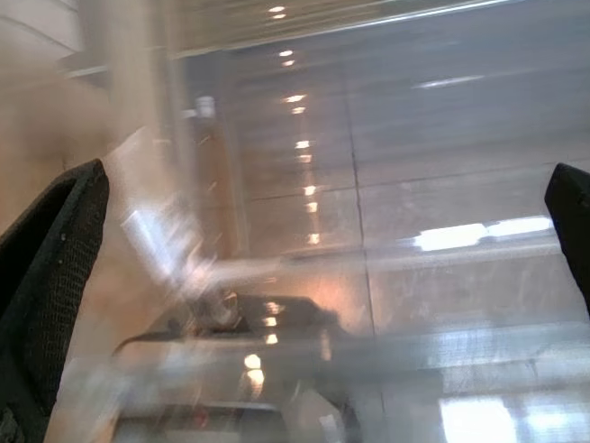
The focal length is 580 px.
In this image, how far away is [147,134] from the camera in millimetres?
250

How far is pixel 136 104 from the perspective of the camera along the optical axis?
0.251 metres

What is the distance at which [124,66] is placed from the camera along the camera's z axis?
0.829 feet

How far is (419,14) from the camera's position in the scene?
1.123 feet

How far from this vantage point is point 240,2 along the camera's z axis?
357 millimetres

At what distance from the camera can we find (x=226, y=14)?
359 mm

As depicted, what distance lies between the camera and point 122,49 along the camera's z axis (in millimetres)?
253
